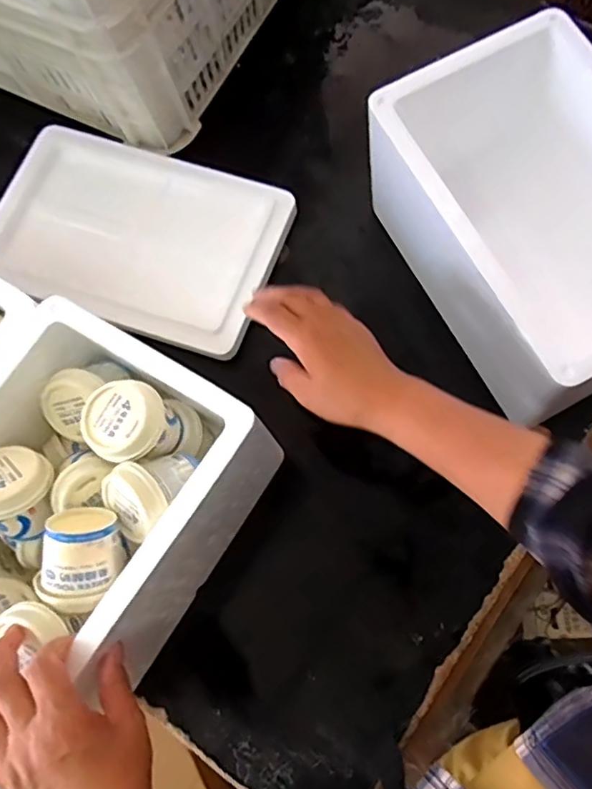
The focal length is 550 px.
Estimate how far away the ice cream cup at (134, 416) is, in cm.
48.5
